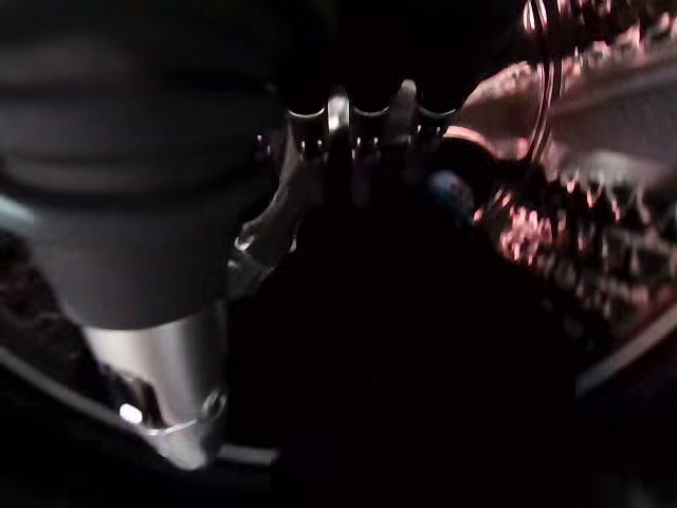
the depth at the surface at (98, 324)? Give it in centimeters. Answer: 6 centimeters
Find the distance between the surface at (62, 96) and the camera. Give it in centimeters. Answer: 4 centimeters
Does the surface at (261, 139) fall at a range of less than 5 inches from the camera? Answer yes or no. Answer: yes
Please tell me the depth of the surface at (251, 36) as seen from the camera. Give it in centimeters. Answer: 5 centimeters
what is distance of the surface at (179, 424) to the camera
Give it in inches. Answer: 3 inches
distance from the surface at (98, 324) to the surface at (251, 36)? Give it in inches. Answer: 2 inches
